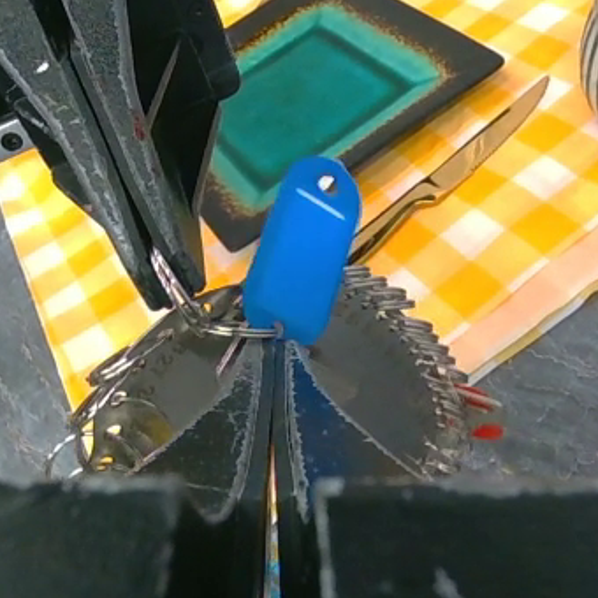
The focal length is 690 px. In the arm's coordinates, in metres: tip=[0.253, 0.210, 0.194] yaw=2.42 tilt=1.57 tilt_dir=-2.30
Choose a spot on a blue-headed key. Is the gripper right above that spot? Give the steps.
Blue-headed key: pixel (291, 291)
Spot straight below the gripper: (416, 585)
Gap right in the image: about 0.006 m, after correcting for the viewing angle (in raw pixels, the point is left of the landing spot)
Gap up in the image: about 0.013 m
Image right, in the arm's axes = (cos(yaw), sin(yaw)) = (cos(2.42), sin(2.42)) = (-0.751, 0.661)
Image up, in the arm's axes = (-sin(yaw), cos(yaw)) = (-0.661, -0.751)
Move = gap right * image right + gap up * image up = 0.006 * (-0.751, 0.661) + 0.013 * (-0.661, -0.751) = (-0.013, -0.006) m
New position = tip + move = (0.253, 0.210) + (-0.013, -0.006) = (0.240, 0.204) m
Length of the move = sqrt((-0.013)^2 + (-0.006)^2) = 0.014 m
Lined up (within 0.02 m)? 0.014 < 0.02, so yes
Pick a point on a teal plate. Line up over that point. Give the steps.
Teal plate: pixel (345, 67)
Spot straight below the gripper: (416, 585)
Gap right in the image: about -0.001 m
Gap up in the image: about 0.337 m
Image right, in the arm's axes = (cos(yaw), sin(yaw)) = (cos(2.42), sin(2.42)) = (-0.751, 0.661)
Image up, in the arm's axes = (-sin(yaw), cos(yaw)) = (-0.661, -0.751)
Move = gap right * image right + gap up * image up = -0.001 * (-0.751, 0.661) + 0.337 * (-0.661, -0.751) = (-0.222, -0.254) m
New position = tip + move = (0.253, 0.210) + (-0.222, -0.254) = (0.031, -0.044) m
Length of the move = sqrt((-0.222)^2 + (-0.254)^2) = 0.337 m
Lined up before the move (within 0.02 m)? 0.337 >= 0.02, so no
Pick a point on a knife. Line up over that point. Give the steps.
Knife: pixel (493, 136)
Spot straight below the gripper: (416, 585)
Gap right in the image: about 0.081 m
Gap up in the image: about 0.240 m
Image right, in the arm's axes = (cos(yaw), sin(yaw)) = (cos(2.42), sin(2.42)) = (-0.751, 0.661)
Image up, in the arm's axes = (-sin(yaw), cos(yaw)) = (-0.661, -0.751)
Move = gap right * image right + gap up * image up = 0.081 * (-0.751, 0.661) + 0.240 * (-0.661, -0.751) = (-0.219, -0.127) m
New position = tip + move = (0.253, 0.210) + (-0.219, -0.127) = (0.034, 0.083) m
Length of the move = sqrt((-0.219)^2 + (-0.127)^2) = 0.253 m
Lined up before the move (within 0.02 m)? 0.253 >= 0.02, so no
